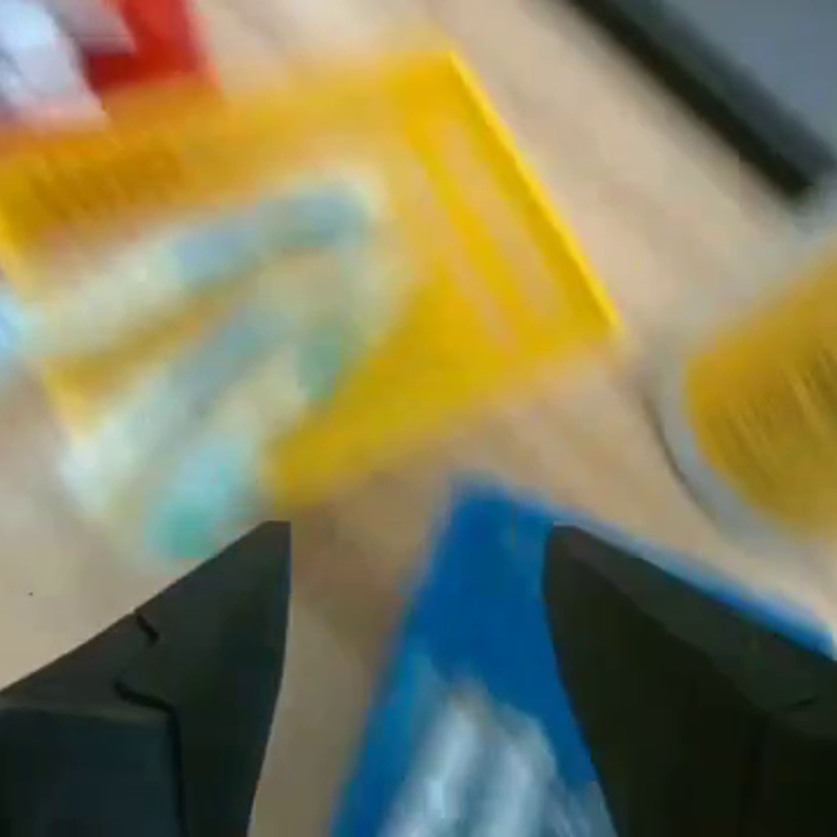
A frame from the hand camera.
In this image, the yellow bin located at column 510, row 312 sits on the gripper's right.
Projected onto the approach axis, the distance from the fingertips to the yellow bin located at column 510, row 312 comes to 15.1 cm.
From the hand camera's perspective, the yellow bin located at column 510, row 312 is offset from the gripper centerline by 0.2 cm up.
